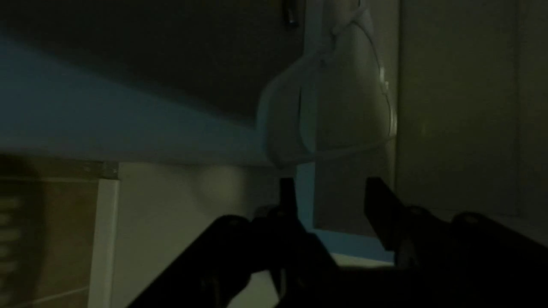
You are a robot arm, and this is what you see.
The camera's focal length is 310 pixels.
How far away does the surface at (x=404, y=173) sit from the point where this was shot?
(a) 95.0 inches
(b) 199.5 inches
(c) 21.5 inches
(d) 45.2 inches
c

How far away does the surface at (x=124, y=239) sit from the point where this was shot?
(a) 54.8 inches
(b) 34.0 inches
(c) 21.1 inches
b

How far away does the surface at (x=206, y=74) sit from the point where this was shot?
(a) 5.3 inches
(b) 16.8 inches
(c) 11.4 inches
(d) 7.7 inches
a

